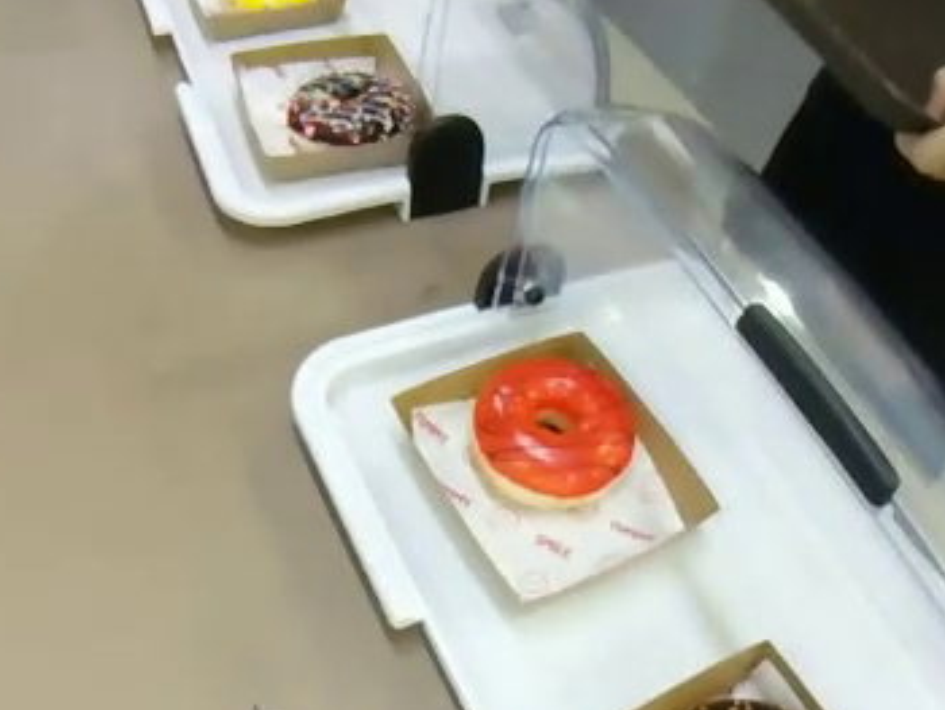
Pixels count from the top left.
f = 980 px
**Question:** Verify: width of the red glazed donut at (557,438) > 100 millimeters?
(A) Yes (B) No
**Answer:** B

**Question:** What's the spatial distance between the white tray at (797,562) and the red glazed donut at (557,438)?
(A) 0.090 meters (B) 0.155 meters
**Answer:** B

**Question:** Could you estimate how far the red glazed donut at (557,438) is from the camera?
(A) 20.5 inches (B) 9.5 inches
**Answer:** A

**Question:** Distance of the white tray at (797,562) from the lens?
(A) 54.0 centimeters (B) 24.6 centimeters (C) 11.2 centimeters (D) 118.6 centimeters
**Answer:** A

